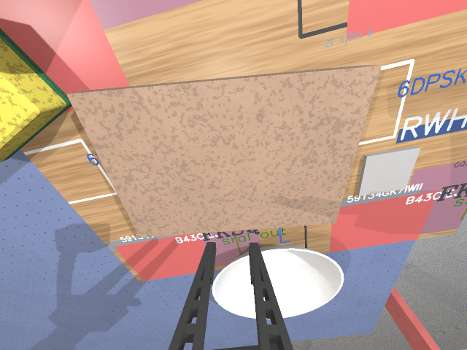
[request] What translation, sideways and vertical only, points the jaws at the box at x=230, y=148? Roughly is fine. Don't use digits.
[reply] Left: zero centimetres and up: four centimetres.
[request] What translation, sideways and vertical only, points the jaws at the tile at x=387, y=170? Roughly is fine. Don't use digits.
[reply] Right: fifteen centimetres and up: one centimetre.
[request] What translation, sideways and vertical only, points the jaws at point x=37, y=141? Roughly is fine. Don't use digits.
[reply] Left: seventeen centimetres and up: four centimetres.
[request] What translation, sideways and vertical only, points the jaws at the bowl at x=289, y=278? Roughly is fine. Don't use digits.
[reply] Right: eight centimetres and down: eighteen centimetres.
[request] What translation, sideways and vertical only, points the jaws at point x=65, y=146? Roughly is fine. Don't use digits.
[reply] Left: fifteen centimetres and up: three centimetres.
